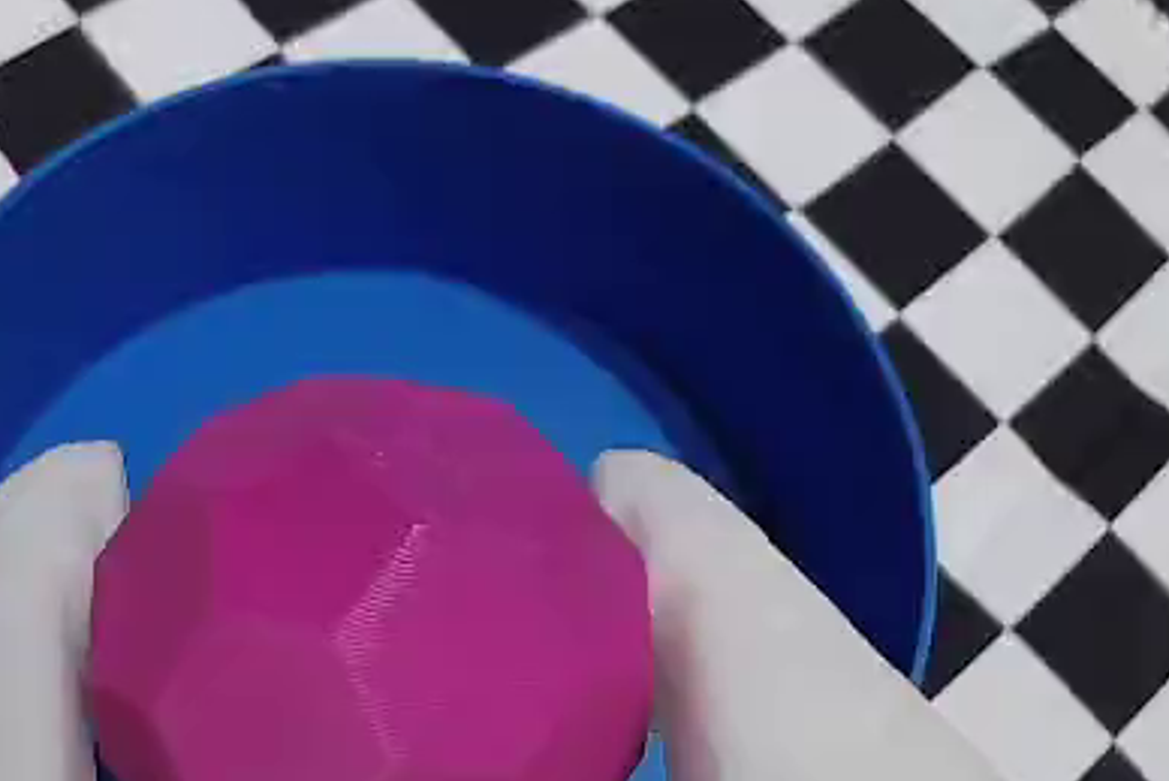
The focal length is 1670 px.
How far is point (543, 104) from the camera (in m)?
0.174
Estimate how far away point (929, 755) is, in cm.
7.9
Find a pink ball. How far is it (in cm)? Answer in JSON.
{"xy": [372, 655], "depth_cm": 8.3}
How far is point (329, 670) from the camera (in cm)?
8.3
